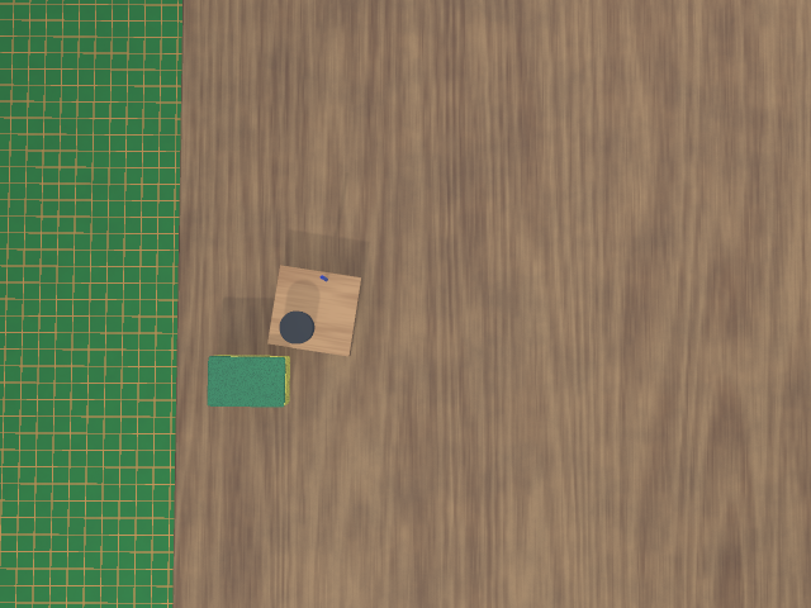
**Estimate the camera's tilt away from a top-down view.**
about 2°

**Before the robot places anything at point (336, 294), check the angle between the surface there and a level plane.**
about 0°

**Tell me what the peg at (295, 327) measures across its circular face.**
about 3.9 centimeters

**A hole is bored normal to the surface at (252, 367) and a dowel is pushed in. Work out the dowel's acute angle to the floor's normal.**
about 0°

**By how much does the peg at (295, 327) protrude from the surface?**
about 2.0 centimeters

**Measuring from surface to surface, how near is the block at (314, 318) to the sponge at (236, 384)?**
about 1.2 centimeters

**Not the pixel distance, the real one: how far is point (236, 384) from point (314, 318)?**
about 11.9 centimeters

